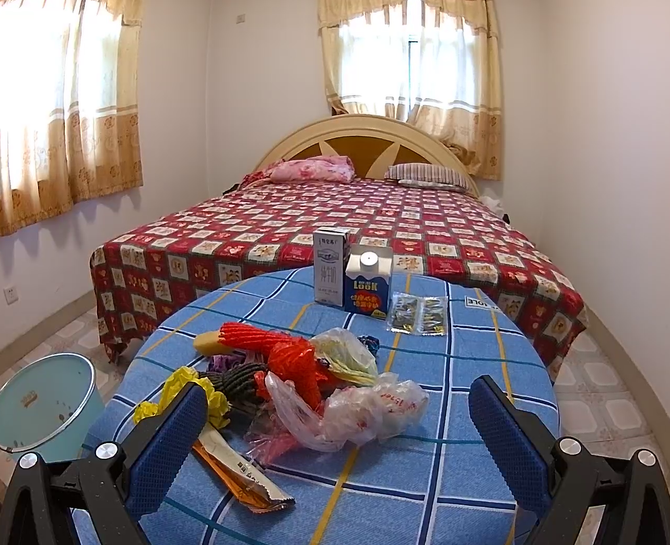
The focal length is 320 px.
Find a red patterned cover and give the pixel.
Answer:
(375, 225)

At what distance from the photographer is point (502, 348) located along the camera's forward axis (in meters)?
0.420

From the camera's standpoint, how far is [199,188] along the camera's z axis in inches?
113.38

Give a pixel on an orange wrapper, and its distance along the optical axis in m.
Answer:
(239, 476), 0.210 m

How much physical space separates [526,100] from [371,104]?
1.367 meters

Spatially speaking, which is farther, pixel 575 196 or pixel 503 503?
pixel 575 196

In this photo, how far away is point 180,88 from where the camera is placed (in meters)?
2.297

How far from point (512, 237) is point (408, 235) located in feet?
1.592

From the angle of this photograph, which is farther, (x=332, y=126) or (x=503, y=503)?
(x=332, y=126)

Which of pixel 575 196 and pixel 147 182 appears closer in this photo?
pixel 575 196

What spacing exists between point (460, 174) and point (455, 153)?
35.0 cm

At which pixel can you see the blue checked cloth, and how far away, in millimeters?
(391, 513), 203 millimeters

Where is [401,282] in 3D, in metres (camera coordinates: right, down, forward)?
(0.131, 0.019, 0.629)

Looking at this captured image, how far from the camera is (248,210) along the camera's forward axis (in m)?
1.423

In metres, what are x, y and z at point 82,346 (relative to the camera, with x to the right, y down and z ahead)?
(-1.379, 0.377, 1.327)

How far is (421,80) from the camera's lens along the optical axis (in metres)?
2.299

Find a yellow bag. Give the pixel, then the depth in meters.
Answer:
(216,403), 0.275 meters

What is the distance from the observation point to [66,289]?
5.003ft

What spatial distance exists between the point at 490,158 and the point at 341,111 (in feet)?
4.313

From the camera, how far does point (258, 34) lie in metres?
2.410

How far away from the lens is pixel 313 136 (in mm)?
2633
